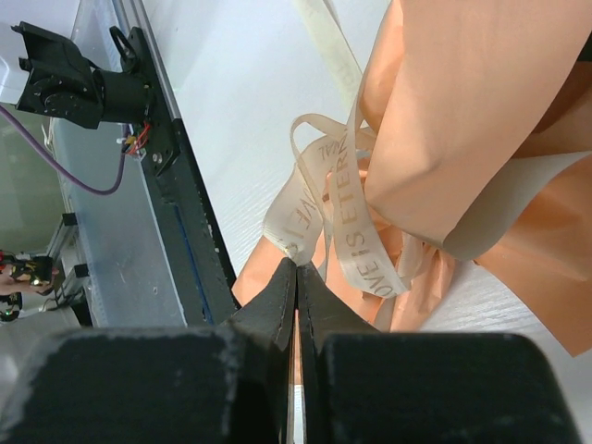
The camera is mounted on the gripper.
Question: point column 68, row 273 vs point column 188, row 101, which is further away
Answer: Point column 68, row 273

Question: Camera-to-point column 484, row 34 range?
Answer: 11.2 cm

Question: Tell me the distance between the camera and point column 564, row 290.
Answer: 12.3 cm

Question: Checking: how far is point column 325, row 16 from my camera right now?
Answer: 28.0 cm

